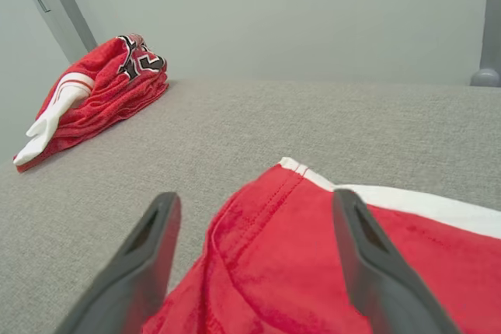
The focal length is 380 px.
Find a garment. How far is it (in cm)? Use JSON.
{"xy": [113, 82], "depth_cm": 45.8}
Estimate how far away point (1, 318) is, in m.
0.273
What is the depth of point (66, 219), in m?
0.335
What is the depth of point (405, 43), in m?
0.626
